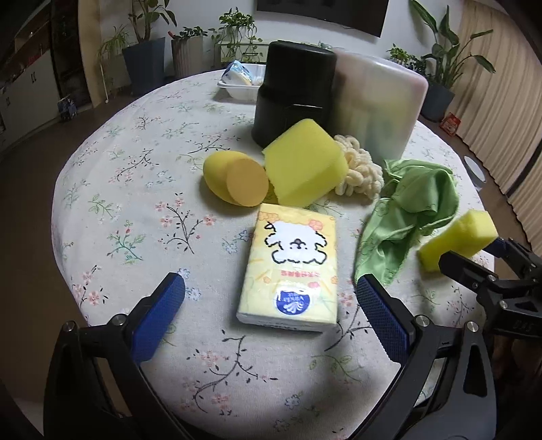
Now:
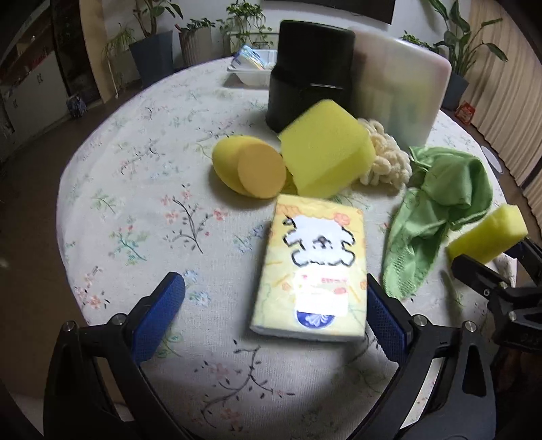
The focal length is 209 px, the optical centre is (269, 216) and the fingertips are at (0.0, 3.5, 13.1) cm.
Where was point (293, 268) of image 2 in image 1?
[273, 265]
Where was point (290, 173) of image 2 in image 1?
[272, 185]
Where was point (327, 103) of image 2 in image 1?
[306, 122]
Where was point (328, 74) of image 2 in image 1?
[309, 95]
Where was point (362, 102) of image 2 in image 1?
[340, 119]
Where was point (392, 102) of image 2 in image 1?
[368, 119]
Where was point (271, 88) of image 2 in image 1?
[258, 104]
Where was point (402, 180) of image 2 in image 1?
[375, 191]
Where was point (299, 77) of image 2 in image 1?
[283, 97]
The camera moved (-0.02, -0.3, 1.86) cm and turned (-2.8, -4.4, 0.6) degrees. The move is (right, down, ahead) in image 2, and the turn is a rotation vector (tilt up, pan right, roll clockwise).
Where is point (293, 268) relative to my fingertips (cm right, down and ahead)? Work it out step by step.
Same point in image 1: (273, 265)
Lens distortion: small
Corrected for the turn = (273, 265) rotated by (2.8, 4.4, -0.6) degrees = (289, 254)
Disparity in y = 254 − 268 = -14 px
Pixels from centre = 254 − 216 = 38 px
Depth = (focal length × move down − pixels from centre × move ahead) / disparity = (209 × (-0.3) − 38 × 1.86) / (-14) = (-62.7 − 70.68) / (-14) = -133.38 / (-14) = 9.5 cm
Right of the camera = (x − centre x) × depth / focal length = (293 − 269) × 9.5 / 209 = 1.1 cm
Down from the camera = (y − centre y) × depth / focal length = (268 − 216) × 9.5 / 209 = 2.4 cm
Offset = (right, down, depth) − fingertips = (1.1, 2.4, 9.5) − (0.0, 3.5, 13.1) = (1.1, -1.1, -3.6) cm
Between the fingers? no
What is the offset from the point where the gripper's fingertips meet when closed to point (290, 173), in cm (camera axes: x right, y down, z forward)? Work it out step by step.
Same point in image 1: (272, 185)
Lens distortion: small
Corrected for the turn = (272, 185) rotated by (2.8, 4.4, -0.6) degrees = (288, 174)
Disparity in x = 288 − 290 = -2 px, too small to triangulate
Depth ≈ 14.5 cm
Right of the camera = (x − centre x) × depth / focal length = (290 − 269) × 14.5 / 209 = 1.5 cm
Down from the camera = (y − centre y) × depth / focal length = (173 − 216) × 14.5 / 209 = -3.0 cm
Offset = (right, down, depth) − fingertips = (1.5, -3.0, 14.5) − (0.0, 3.5, 13.1) = (1.5, -6.5, 1.4) cm
Between the fingers? no
